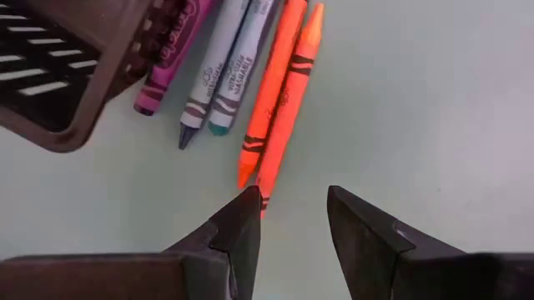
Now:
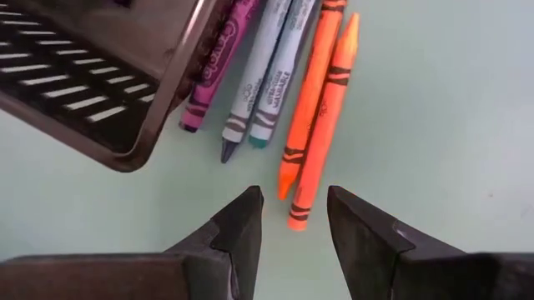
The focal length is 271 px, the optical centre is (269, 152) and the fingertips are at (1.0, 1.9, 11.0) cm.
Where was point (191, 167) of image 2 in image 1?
[146, 153]
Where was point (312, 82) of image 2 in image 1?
[275, 71]
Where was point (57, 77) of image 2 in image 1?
out of view
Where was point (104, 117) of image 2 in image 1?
[41, 92]
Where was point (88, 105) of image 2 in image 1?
[20, 77]
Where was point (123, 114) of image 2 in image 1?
[64, 90]
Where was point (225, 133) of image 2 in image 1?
[184, 118]
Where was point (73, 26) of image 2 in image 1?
out of view
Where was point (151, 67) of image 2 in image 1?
[102, 41]
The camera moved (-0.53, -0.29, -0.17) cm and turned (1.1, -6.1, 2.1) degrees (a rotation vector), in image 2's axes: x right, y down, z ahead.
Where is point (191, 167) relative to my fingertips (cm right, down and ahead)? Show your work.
Same point in image 1: (146, 153)
Lens distortion: small
Corrected for the turn = (146, 153) rotated by (-1.1, 6.1, -2.1) degrees = (179, 162)
Disparity in x = 179 − 191 = -12 px
Pixels from centre = 179 − 269 = -90 px
Depth = (focal length × move right − pixels from centre × move ahead) ÷ disparity = (271 × (-0.53) − (-90) × (-0.17)) ÷ (-12) = (-143.63 − 15.3) ÷ (-12) = -158.93 ÷ (-12) = 13.2 cm
Right of the camera = (x − centre x) × depth ÷ focal length = (191 − 269) × 13.2 ÷ 271 = -3.8 cm
Down from the camera = (y − centre y) × depth ÷ focal length = (167 − 152) × 13.2 ÷ 271 = 0.7 cm
From the fingertips = (right, down, depth) − fingertips = (-3.8, 0.7, 13.2) − (1.0, 1.9, 11.0) = (-4.8, -1.2, 2.2) cm
Between the fingers? no
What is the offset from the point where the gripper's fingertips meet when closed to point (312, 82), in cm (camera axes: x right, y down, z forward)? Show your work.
Same point in image 1: (275, 71)
Lens distortion: small
Corrected for the turn = (275, 71) rotated by (-1.1, 6.1, -2.1) degrees = (301, 75)
Disparity in x = 301 − 312 = -11 px
Pixels from centre = 301 − 269 = 32 px
Depth = (focal length × move right − pixels from centre × move ahead) ÷ disparity = (271 × (-0.53) − 32 × (-0.17)) ÷ (-11) = (-143.63 − (-5.44)) ÷ (-11) = -138.19 ÷ (-11) = 12.6 cm
Right of the camera = (x − centre x) × depth ÷ focal length = (312 − 269) × 12.6 ÷ 271 = 2.0 cm
Down from the camera = (y − centre y) × depth ÷ focal length = (82 − 152) × 12.6 ÷ 271 = -3.3 cm
From the fingertips = (right, down, depth) − fingertips = (2.0, -3.3, 12.6) − (1.0, 1.9, 11.0) = (1.0, -5.2, 1.6) cm
Between the fingers? no
